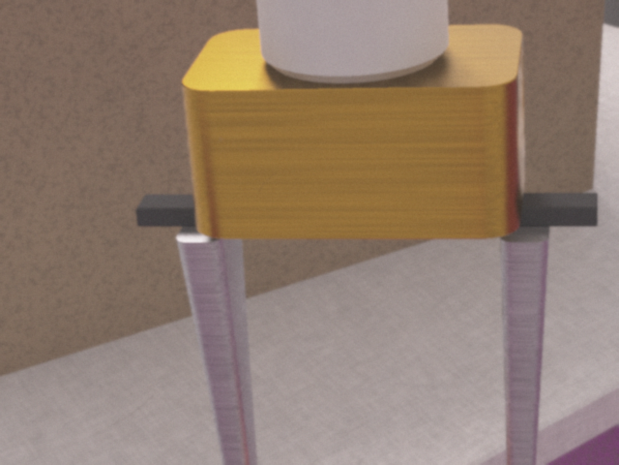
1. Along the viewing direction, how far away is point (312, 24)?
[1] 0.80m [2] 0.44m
[2]
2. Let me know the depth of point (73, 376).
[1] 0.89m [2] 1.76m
[1]
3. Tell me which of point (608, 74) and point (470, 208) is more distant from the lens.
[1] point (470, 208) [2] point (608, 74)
[2]
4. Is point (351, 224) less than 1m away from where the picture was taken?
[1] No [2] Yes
[2]
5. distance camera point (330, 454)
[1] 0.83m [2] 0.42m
[1]
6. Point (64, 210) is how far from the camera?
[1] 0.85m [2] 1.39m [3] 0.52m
[1]
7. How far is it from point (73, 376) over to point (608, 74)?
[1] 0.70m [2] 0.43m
[2]
